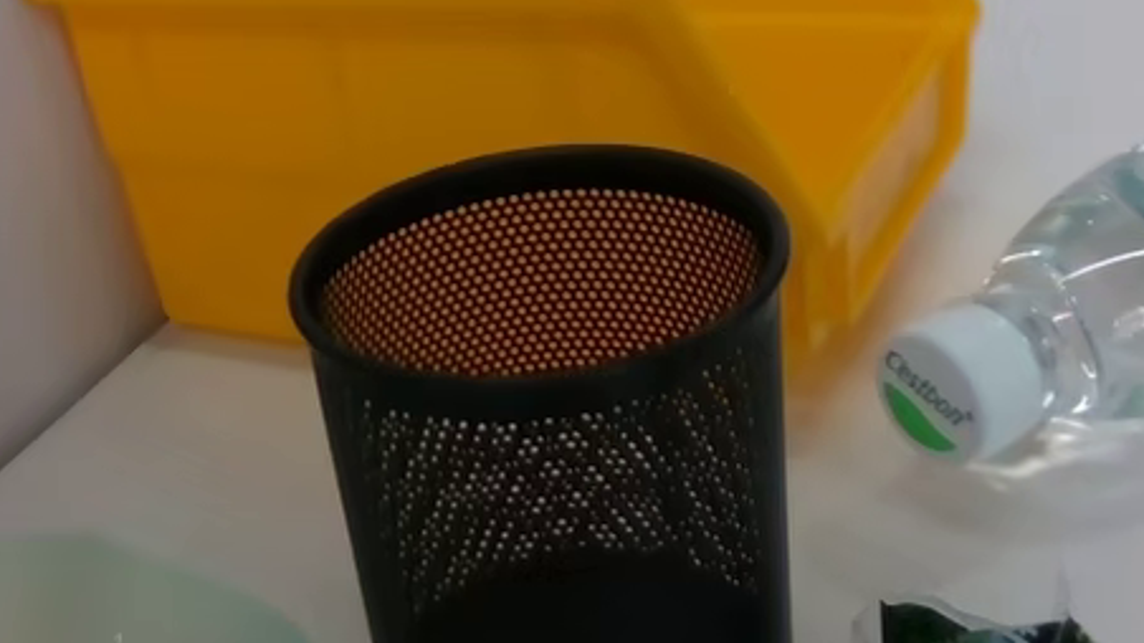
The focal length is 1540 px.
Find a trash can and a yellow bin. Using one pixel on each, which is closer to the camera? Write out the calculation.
Trash can: at (540, 327), depth ≈ 30.3 cm
Yellow bin: at (365, 1), depth ≈ 36.0 cm
Depths: 30.3 < 36.0
Closer to the camera: trash can
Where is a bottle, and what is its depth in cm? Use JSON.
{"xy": [1092, 327], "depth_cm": 32.7}
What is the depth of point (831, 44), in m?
0.437
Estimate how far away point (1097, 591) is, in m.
0.315
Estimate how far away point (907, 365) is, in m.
0.327
